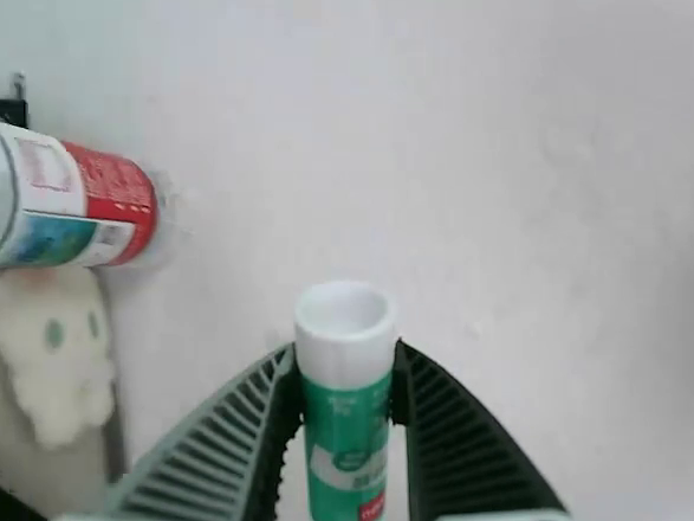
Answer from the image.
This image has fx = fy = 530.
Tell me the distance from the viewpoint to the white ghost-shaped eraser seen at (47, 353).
31.3 cm
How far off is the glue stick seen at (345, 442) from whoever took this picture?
11.9 cm
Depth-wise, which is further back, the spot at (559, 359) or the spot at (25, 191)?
the spot at (559, 359)
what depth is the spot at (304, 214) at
30.8 cm
